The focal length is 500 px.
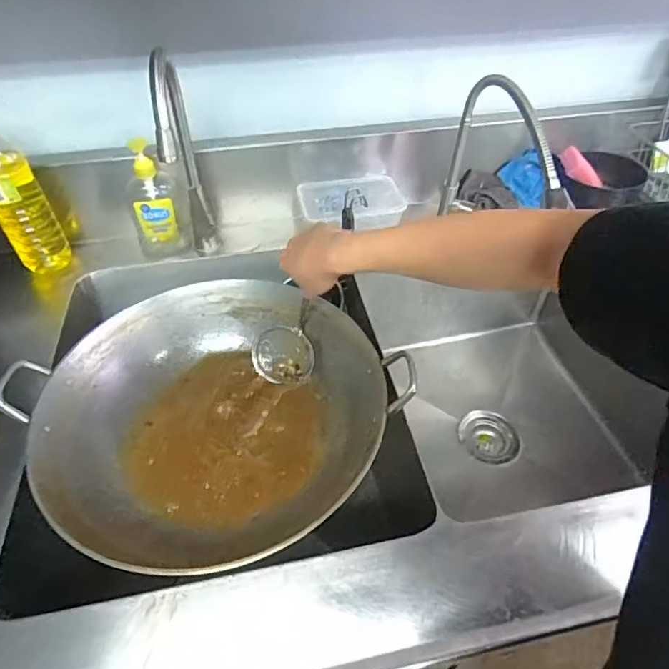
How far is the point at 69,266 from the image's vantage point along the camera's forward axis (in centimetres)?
85.0

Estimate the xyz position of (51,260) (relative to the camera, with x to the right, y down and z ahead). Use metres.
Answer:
(-0.475, -0.125, 0.830)

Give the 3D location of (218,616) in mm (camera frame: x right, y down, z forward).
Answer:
(-107, 260, 475)

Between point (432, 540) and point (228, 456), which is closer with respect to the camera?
point (432, 540)

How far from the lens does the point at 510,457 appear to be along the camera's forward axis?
922 mm

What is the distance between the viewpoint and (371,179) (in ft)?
2.785

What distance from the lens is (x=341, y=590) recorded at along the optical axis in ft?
1.604

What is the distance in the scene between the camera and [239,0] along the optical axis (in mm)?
817

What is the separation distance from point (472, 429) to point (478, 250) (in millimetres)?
576

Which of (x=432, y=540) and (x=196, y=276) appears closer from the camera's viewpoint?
(x=432, y=540)

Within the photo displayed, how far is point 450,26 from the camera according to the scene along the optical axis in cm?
94.8

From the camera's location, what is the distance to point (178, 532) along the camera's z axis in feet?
1.954

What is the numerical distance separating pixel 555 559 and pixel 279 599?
275mm

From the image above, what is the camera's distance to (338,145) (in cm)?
83.5

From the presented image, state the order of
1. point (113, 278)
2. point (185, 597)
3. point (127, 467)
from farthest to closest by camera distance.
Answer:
point (113, 278) → point (127, 467) → point (185, 597)

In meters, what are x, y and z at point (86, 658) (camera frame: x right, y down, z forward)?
(-0.221, 0.287, 0.459)

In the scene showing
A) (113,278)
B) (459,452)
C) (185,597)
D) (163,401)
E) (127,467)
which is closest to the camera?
(185,597)

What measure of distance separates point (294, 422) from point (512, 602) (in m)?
0.345

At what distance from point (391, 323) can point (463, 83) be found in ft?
1.576

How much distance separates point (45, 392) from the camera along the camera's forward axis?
0.641 meters

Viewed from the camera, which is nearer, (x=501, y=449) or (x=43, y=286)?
(x=43, y=286)

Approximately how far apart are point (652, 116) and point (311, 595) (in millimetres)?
972

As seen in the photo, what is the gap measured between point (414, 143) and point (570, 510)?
617 mm
